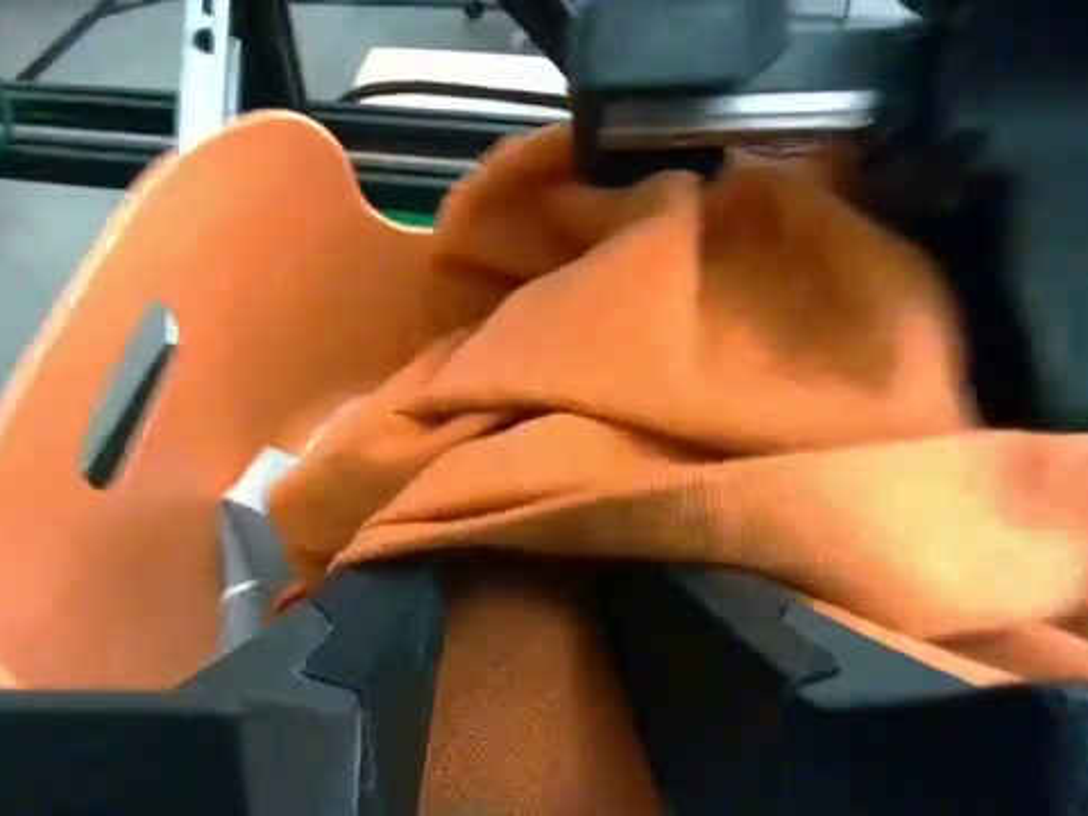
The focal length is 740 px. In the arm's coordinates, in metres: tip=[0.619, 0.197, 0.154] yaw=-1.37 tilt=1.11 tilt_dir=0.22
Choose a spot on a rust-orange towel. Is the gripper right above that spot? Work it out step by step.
Rust-orange towel: at (520, 647)
Where the gripper would land: (534, 536)
Error right in the image ≈ -0.003 m
Error up in the image ≈ -0.019 m
Image right, in the arm's axes = (cos(yaw), sin(yaw)) = (cos(-1.37), sin(-1.37)) = (0.199, -0.980)
Image up, in the arm's axes = (-sin(yaw), cos(yaw)) = (0.980, 0.199)
Move = error right × image right + error up × image up = -0.003 × (0.199, -0.980) + (-0.019) × (0.980, 0.199) = (-0.019, -0.001) m
Target = tip + move = (0.619, 0.197) + (-0.019, -0.001) = (0.600, 0.196) m
Length of the move = √((-0.019)² + (-0.001)²) = 0.019 m
Lined up (within 0.02 m)? 0.019 < 0.02, so yes
